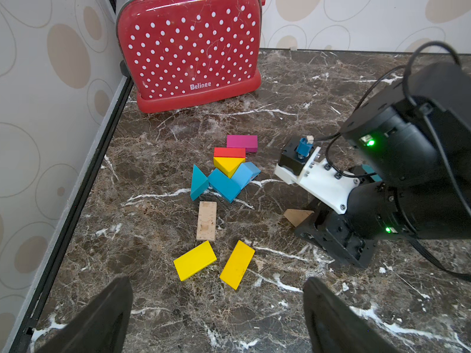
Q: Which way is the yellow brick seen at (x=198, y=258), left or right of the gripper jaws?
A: left
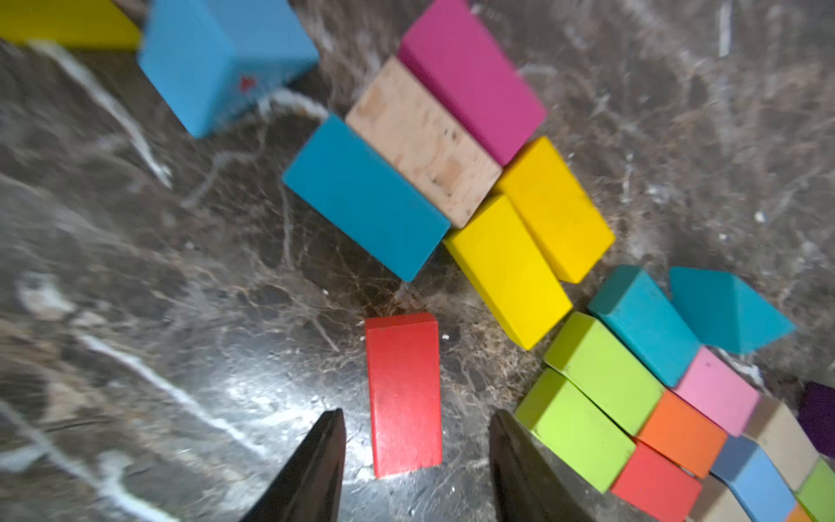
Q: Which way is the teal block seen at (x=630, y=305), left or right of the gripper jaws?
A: right
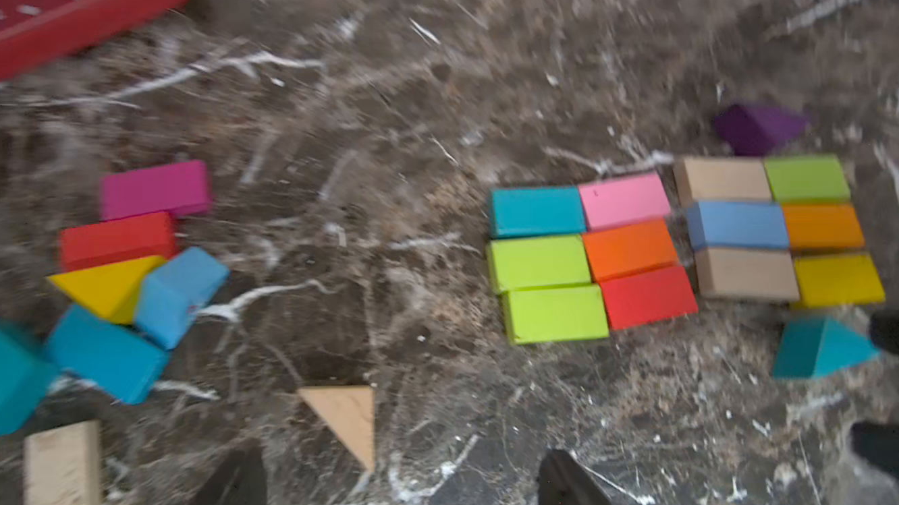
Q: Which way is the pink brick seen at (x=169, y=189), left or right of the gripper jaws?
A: left
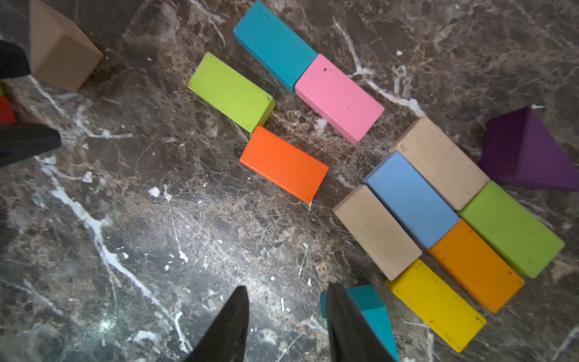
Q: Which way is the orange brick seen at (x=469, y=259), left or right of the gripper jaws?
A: right
